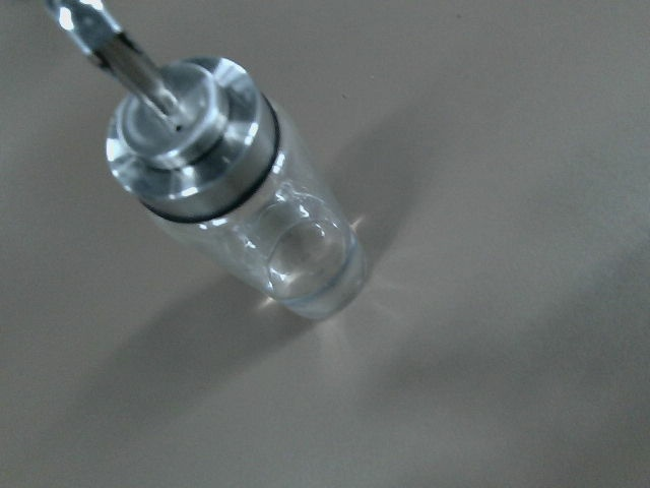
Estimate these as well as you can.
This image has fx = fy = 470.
which is nearer, the point at (91, 279) or the point at (358, 428)
the point at (358, 428)
Based on this photo, what's the distance between the point at (91, 279) and the point at (576, 81)?
about 34.3 cm
What is the depth value of the point at (406, 58)?
about 32.2 cm
Now find how far the point at (604, 469) is from the point at (273, 182).
about 21.0 cm
Need the closer of the point at (273, 182) and the point at (434, 265) to the camera.
the point at (273, 182)
Give the 3D distance separating the point at (358, 428) and the point at (406, 58).
about 23.9 cm
What's the depth of the point at (576, 81) in this frame?
about 28.6 cm
